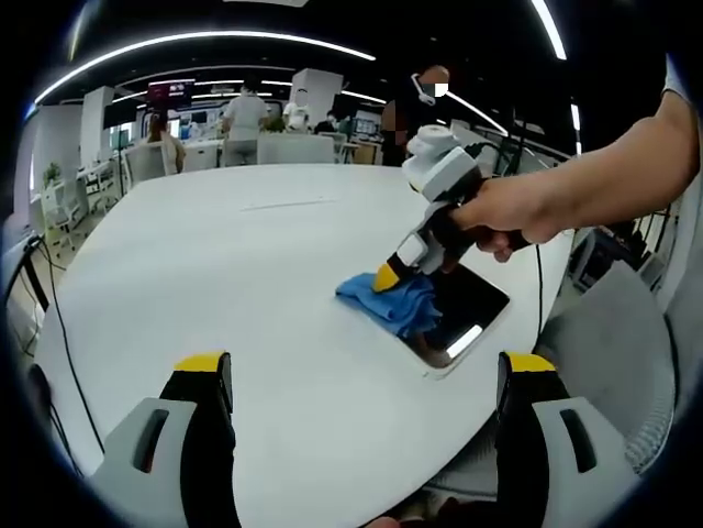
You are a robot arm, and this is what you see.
Input: Depth to the surface at x=460, y=151, please. Give it in m. Round it.
Output: That's 0.19 m.
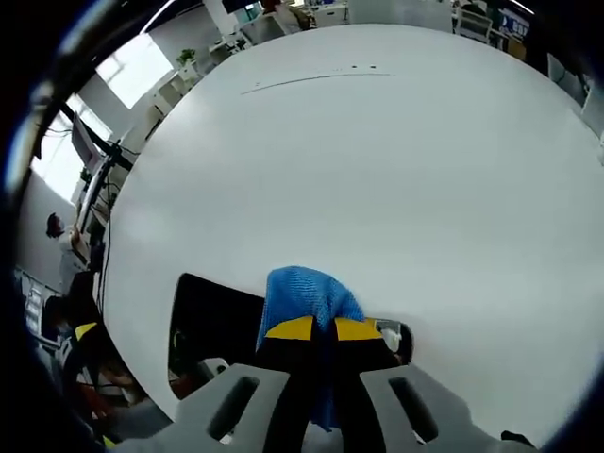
Input: Depth to the surface at x=285, y=239, please. Give it in m. Round it.
Output: That's 0.17 m.
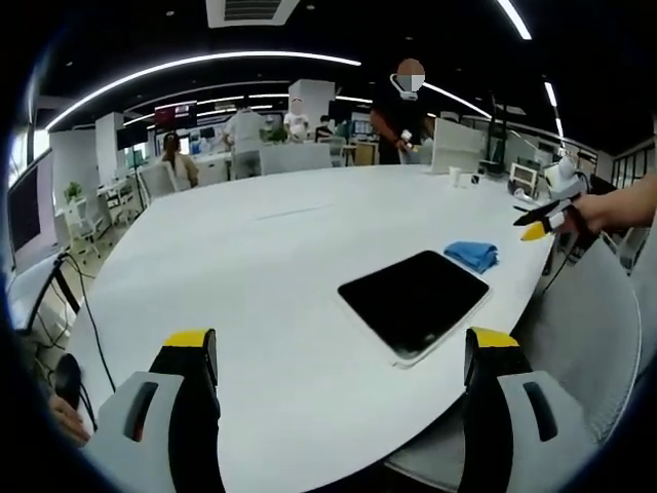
Input: Depth to the surface at x=230, y=416, please. Give it in m. Round it.
Output: That's 0.16 m.
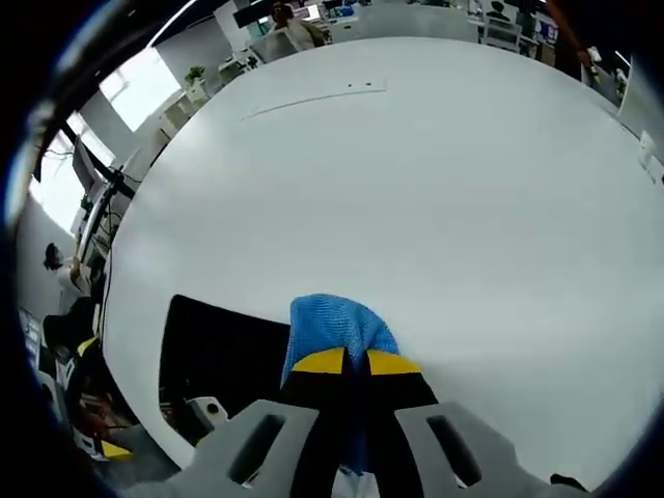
Input: Depth to the surface at x=229, y=97, please. Give it in m. Round it.
Output: That's 0.50 m.
